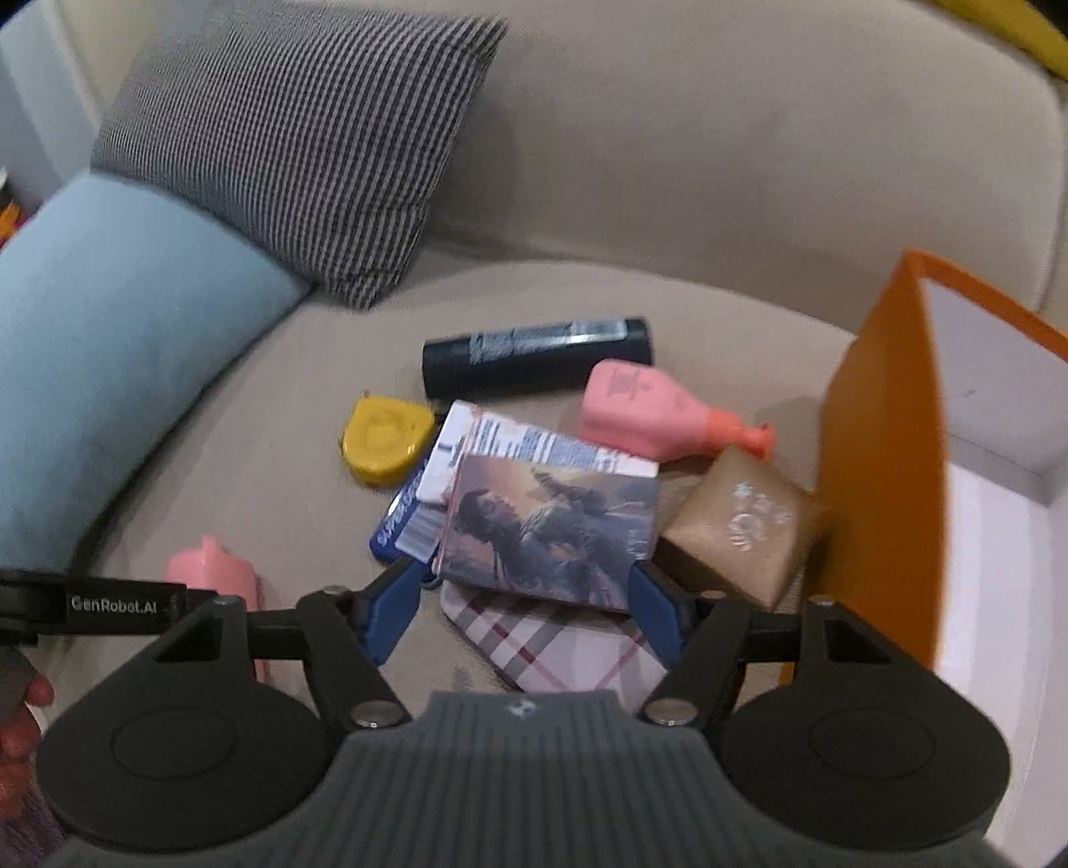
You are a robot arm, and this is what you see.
Operator: Suppose the robot picks up the brown packet at <741, 528>, then the yellow tape measure at <384, 438>. Which way does its hand move between the picks, left or right? Return JSON.
Robot: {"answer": "left"}
Operator: Asked to hand over the right-hand one of the two as seen in the picture, which would you give, the yellow tape measure at <384, 438> or the picture book at <545, 535>? Return JSON.
Robot: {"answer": "the picture book"}
Operator: Does a leftward nudge carry the orange box at <882, 428> away from the centre or toward the centre of the image? Return JSON.
Robot: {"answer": "toward the centre"}
Operator: One statement says the brown packet at <741, 528> is right of the image centre; another says it is left. Which should be rejected, the first or the second? Return JSON.
Robot: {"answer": "the second"}
Operator: If I add a logo on one half, which half keeps it off the part of the orange box at <882, 428>, left or right? Return JSON.
Robot: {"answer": "left"}
